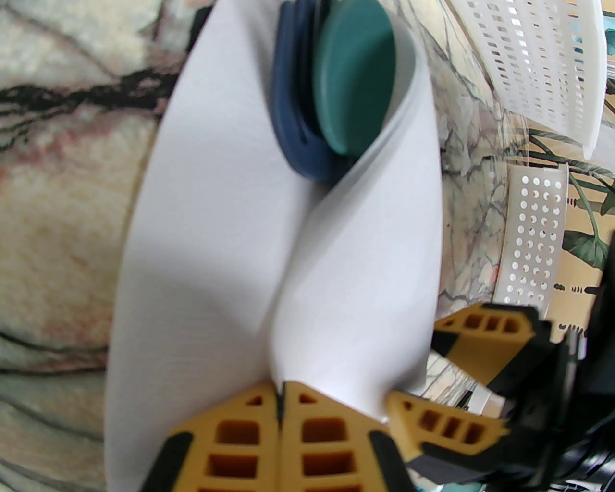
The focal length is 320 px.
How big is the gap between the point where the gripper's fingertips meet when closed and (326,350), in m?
0.023

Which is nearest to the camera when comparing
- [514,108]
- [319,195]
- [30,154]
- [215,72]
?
[30,154]

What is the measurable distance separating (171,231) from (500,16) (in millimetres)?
205

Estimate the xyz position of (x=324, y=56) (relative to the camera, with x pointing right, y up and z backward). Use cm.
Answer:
(1.0, 4.1, -6.5)

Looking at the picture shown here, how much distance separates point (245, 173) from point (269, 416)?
0.058 metres

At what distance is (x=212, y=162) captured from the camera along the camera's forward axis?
67 millimetres

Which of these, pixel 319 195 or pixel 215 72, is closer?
pixel 215 72

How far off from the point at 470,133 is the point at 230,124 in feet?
0.598

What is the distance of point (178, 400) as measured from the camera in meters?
0.068

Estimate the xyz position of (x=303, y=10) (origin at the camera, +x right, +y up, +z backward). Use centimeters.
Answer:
(0.6, 5.8, -6.7)

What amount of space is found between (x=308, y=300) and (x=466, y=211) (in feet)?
0.516

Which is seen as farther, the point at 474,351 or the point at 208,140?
the point at 474,351

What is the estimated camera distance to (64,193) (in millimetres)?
48

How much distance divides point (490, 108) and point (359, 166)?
234 mm

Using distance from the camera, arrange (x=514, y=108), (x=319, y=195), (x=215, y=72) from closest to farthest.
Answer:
(x=215, y=72) → (x=319, y=195) → (x=514, y=108)

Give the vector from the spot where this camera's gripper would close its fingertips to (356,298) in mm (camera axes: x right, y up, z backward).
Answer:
(29, 27, -4)

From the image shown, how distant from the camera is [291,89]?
0.070 meters

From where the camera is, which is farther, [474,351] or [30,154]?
[474,351]

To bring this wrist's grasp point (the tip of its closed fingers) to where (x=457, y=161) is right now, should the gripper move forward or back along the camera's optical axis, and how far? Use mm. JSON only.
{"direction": "forward", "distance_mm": 71}

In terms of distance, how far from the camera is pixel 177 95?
0.059 m

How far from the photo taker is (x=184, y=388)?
69 mm

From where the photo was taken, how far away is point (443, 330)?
14.5cm

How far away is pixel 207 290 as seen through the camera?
7.0cm

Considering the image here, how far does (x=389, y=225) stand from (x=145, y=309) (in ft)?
0.226

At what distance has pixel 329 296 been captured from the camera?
3.54 inches

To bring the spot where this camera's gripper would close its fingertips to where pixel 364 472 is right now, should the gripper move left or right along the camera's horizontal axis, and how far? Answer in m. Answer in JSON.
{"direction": "right", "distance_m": 0.022}

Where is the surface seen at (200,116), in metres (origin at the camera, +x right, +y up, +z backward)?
(-0.016, 0.025, -0.063)
